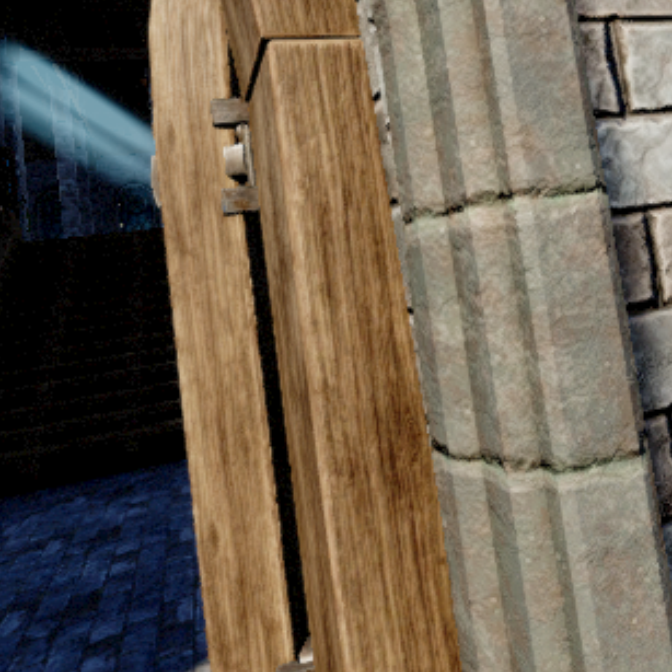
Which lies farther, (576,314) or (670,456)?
(670,456)

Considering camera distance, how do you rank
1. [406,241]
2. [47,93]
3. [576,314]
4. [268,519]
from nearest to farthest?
[576,314], [406,241], [268,519], [47,93]

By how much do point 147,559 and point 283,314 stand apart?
190 inches

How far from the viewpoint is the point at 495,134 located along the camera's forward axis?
913mm

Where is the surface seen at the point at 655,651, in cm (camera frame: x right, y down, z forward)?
(42, 40, 94)

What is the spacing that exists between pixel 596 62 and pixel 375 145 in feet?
1.49

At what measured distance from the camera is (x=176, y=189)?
1.66 m

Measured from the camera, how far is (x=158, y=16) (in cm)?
167

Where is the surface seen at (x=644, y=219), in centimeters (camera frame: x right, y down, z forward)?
(57, -21, 122)

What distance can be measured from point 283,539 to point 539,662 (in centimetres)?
80

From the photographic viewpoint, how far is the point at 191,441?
5.60 feet

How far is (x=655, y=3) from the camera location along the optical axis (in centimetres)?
121

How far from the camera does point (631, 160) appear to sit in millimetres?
1210

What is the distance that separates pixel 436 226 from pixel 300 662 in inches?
43.5

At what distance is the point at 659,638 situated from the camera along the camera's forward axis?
37.1 inches

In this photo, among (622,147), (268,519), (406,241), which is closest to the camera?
(406,241)

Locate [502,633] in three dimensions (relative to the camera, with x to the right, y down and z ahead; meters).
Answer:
(0.25, 0.42, 1.07)

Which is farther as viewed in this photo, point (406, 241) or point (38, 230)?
point (38, 230)

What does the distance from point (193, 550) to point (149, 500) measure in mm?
1889

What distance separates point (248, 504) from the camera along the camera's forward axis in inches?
66.0

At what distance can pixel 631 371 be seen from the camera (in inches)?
36.8

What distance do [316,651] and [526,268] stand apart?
0.98 meters

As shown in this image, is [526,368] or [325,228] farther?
[325,228]
